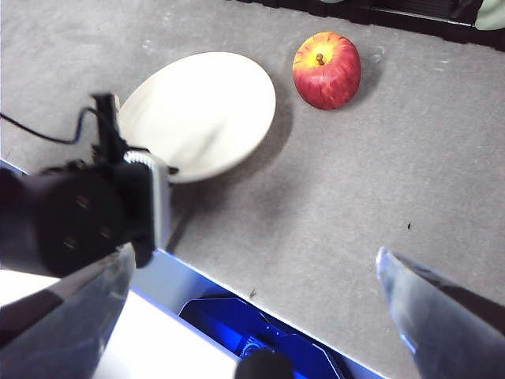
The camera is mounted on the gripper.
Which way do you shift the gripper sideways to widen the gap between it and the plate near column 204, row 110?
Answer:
Right
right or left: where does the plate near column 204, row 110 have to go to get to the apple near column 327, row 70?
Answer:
Right
